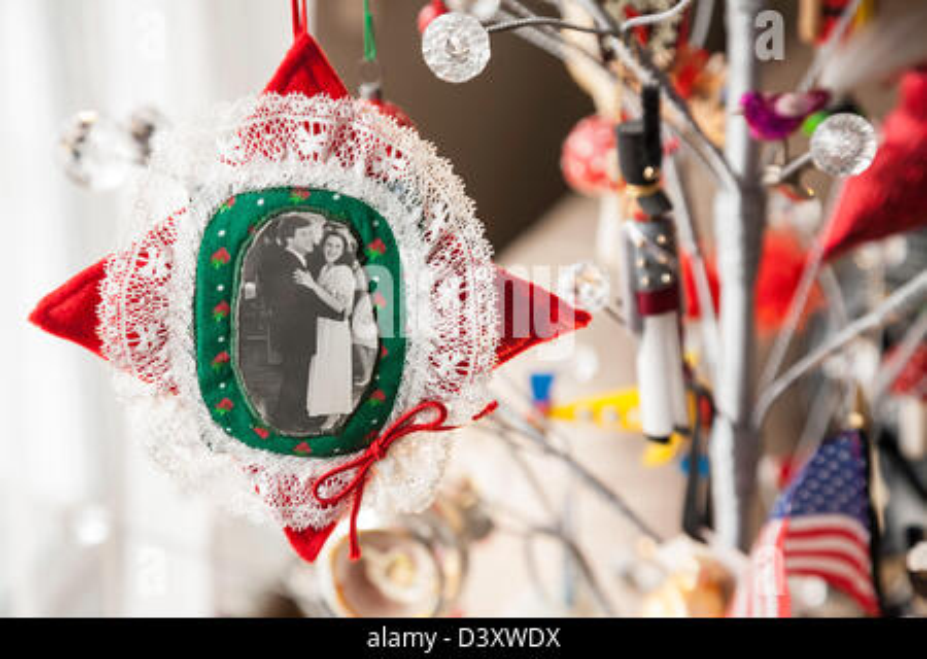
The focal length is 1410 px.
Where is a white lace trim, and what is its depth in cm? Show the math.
Pixel: (425, 260)
Edge pixels: (252, 515), (342, 99)
Span in the image = √((342 - 252)² + (515 - 99)²) = 426 px
Actual span ≈ 10.3 cm
Depth = focal length · actual span / span in the image = 1410 · 10.3 / 426 = 34.1 cm
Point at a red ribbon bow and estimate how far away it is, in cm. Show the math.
Pixel: (373, 460)
Edge pixels: (326, 505), (431, 400)
Span in the image = √((431 - 326)² + (505 - 400)²) = 148 px
Actual span ≈ 3.7 cm
Depth = focal length · actual span / span in the image = 1410 · 3.7 / 148 = 35.2 cm
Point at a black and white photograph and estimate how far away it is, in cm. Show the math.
Pixel: (305, 324)
Edge pixels: (301, 211), (307, 435)
Span in the image = √((307 - 301)² + (435 - 211)²) = 224 px
Actual span ≈ 5.4 cm
Depth = focal length · actual span / span in the image = 1410 · 5.4 / 224 = 34.0 cm
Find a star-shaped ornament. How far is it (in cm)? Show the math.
Pixel: (303, 305)
Edge pixels: (204, 120), (410, 511)
Span in the image = √((410 - 204)² + (511 - 120)²) = 442 px
Actual span ≈ 10.7 cm
Depth = focal length · actual span / span in the image = 1410 · 10.7 / 442 = 34.1 cm
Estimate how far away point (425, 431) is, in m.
0.347
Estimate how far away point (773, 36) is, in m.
0.385
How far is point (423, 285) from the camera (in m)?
0.338
